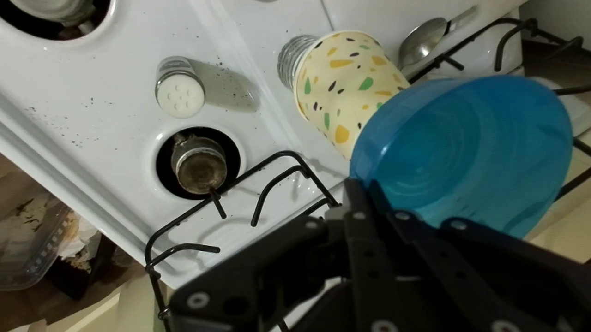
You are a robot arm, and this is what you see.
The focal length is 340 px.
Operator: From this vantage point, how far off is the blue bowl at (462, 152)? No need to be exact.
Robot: 194 millimetres
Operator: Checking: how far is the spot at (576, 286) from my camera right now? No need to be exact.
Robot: 91 millimetres
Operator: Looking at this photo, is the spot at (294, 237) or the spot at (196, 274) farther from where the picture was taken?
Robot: The spot at (196, 274)
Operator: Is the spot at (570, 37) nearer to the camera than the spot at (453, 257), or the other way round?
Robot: The spot at (453, 257)
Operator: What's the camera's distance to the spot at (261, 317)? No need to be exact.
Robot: 91 millimetres
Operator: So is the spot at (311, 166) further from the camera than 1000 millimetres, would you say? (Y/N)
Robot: N
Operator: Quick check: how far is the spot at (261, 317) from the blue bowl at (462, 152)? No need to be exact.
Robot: 154 millimetres
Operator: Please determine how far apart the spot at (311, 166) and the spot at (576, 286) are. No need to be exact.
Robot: 370 millimetres
